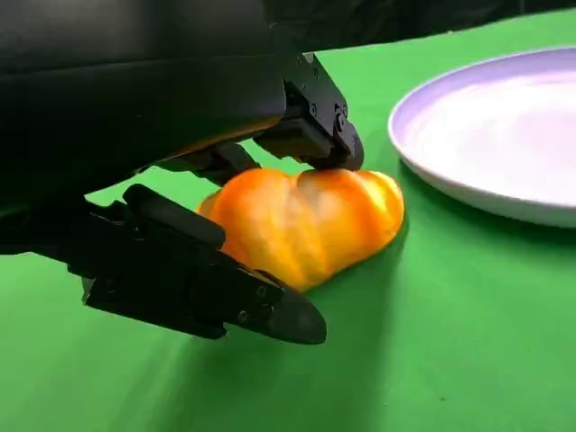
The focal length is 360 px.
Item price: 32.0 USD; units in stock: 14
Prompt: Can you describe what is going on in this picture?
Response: A black robotic gripper is closing around an orange-yellow object that looks like a croissant or bread roll. It sits on a bright green surface, with a pale purple plate at the right and a dark area in the background.

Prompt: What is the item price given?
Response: 32.0 USD

Prompt: What's the z-distance of the plate located at (486, 199) from the camera? (Unit: centimeters) Digits only.
Response: 16.5

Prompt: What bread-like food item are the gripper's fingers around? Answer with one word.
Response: Croissant

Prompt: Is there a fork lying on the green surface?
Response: No, there is no fork in view.

